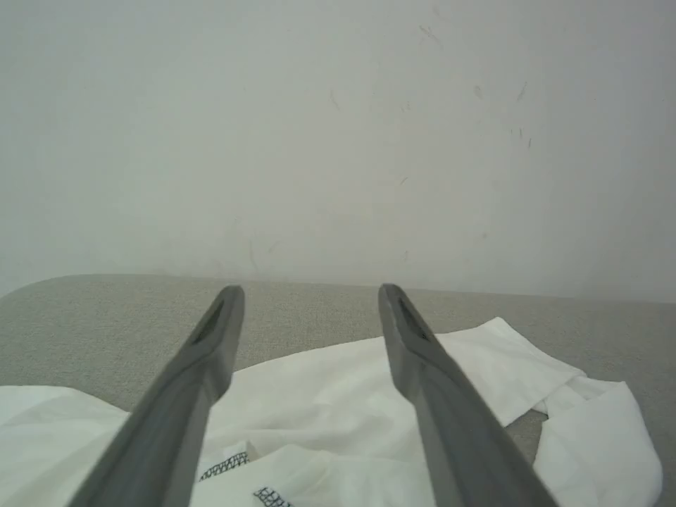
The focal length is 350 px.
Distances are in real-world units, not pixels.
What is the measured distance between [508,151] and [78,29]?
24.90 inches

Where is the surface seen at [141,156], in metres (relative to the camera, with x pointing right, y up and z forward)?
(-0.299, 0.147, 0.512)

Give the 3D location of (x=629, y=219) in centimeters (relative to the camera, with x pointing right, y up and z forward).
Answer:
(50.0, 5.9, 60.2)

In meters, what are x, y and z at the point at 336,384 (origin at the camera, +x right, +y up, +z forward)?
(-0.001, -0.107, 0.285)

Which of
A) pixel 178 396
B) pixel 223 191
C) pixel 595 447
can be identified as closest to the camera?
pixel 178 396

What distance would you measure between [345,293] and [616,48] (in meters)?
0.510

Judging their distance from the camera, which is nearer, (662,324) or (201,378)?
(201,378)

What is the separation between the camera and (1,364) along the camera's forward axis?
281 millimetres

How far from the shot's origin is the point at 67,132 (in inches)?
19.24

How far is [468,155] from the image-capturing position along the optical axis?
0.537m

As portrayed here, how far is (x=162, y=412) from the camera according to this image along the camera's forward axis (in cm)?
6.4

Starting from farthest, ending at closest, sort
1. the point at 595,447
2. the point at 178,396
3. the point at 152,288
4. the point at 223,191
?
the point at 223,191
the point at 152,288
the point at 595,447
the point at 178,396

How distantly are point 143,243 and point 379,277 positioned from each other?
0.409 meters

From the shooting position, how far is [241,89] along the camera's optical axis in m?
0.478

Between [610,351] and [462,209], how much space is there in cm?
28.2

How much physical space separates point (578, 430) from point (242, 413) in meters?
0.250

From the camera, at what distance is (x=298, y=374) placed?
292 millimetres

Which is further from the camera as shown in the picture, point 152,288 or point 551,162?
point 551,162

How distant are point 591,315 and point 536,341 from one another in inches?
5.25

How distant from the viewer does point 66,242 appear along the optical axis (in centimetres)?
56.6

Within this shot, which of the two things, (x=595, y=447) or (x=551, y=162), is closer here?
(x=595, y=447)

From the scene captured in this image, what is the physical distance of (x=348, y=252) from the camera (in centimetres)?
60.2

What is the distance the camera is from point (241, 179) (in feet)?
1.759
